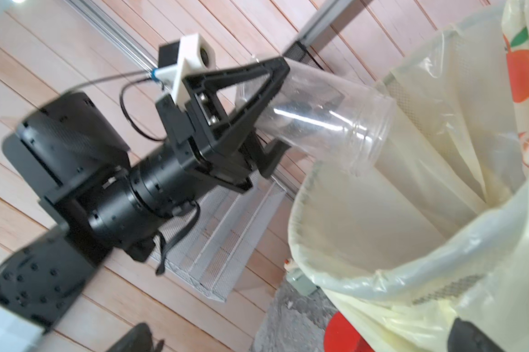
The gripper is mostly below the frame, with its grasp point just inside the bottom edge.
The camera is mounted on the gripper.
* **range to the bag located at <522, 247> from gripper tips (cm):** 9.2
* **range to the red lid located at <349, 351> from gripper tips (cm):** 30.2
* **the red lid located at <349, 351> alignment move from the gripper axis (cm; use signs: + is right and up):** (4.8, -24.8)
